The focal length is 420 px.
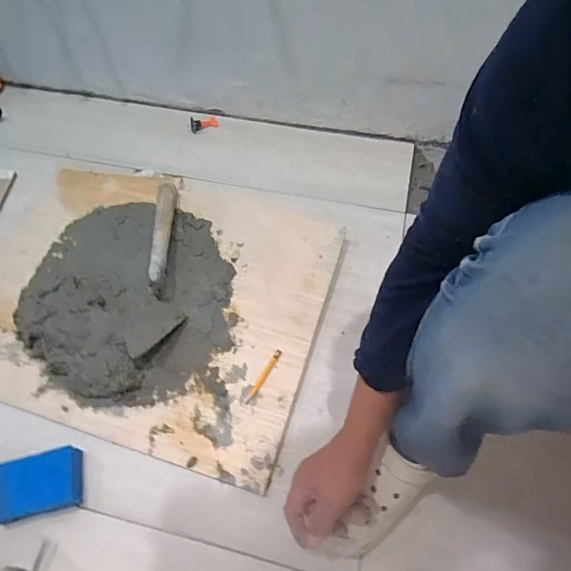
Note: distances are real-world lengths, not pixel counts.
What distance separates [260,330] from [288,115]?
1.697 ft

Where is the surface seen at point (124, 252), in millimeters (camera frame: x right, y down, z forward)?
(-286, -59, 747)

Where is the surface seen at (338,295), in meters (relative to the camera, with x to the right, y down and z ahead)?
(0.093, 0.016, 0.724)

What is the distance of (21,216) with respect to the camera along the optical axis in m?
0.81

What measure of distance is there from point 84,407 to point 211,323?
221 mm

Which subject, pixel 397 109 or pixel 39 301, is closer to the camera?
pixel 39 301

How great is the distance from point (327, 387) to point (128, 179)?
1.827 feet

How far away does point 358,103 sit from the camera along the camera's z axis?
857mm

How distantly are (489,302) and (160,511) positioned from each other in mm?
539

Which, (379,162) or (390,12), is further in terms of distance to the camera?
(379,162)

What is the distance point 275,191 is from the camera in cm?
85.1

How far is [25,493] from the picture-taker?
0.56m

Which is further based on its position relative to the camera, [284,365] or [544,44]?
[284,365]

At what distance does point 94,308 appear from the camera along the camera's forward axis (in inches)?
26.14

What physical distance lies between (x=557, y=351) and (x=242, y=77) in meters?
0.84

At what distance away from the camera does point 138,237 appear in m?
0.76

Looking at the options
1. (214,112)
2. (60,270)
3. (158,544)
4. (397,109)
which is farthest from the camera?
(214,112)

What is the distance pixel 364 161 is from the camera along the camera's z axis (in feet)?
2.88

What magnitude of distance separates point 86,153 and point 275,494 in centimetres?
79.0

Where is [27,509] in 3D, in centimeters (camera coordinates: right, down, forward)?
(-33.8, 29.3, 55.4)

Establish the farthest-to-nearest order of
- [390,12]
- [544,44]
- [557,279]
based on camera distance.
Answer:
[390,12] > [544,44] > [557,279]

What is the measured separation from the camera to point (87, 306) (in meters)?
0.66

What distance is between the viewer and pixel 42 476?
22.33 inches
